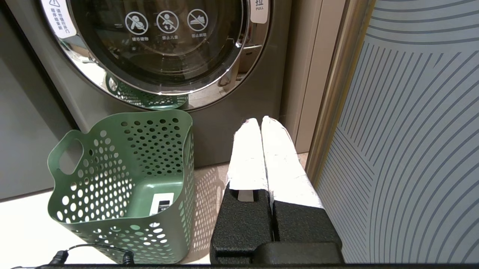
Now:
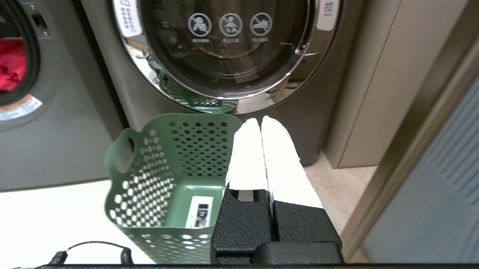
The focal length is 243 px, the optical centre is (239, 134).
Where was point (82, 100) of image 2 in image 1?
[24, 106]
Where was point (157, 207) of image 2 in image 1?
[115, 207]
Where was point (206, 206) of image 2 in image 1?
[168, 202]
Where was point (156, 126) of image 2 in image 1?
[107, 127]
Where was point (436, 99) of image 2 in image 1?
[329, 76]
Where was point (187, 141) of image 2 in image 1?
[141, 140]
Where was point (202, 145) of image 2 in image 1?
[157, 143]
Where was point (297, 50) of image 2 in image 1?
[237, 44]
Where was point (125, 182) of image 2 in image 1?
[73, 183]
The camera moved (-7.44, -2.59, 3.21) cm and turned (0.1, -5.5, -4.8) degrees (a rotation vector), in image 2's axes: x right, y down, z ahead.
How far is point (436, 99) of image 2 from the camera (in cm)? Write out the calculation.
Same point in image 1: (329, 76)
Lens distortion: small
Without the rotation = (329, 76) rotated by (-0.1, 5.5, 4.8) degrees = (361, 83)
Parallax in x = 361 − 436 = -75 px
Pixels from centre = 361 − 239 = 122 px
Depth = (focal length × move right − pixels from centre × move ahead) / parallax = (243 × (-7.44) − 122 × 3.21) / (-75) = (-1807.92 − 391.62) / (-75) = -2199.54 / (-75) = 29.3 cm
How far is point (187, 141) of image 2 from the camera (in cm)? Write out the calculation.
Same point in image 1: (141, 140)
Lens distortion: small
Without the rotation = (141, 140) rotated by (-0.1, 5.5, 4.8) degrees = (167, 133)
Parallax in x = 167 − 187 = -20 px
Pixels from centre = 167 − 239 = -72 px
Depth = (focal length × move right − pixels from centre × move ahead) / parallax = (243 × (-7.44) − (-72) × 3.21) / (-20) = (-1807.92 − (-231.12)) / (-20) = -1576.8 / (-20) = 78.8 cm
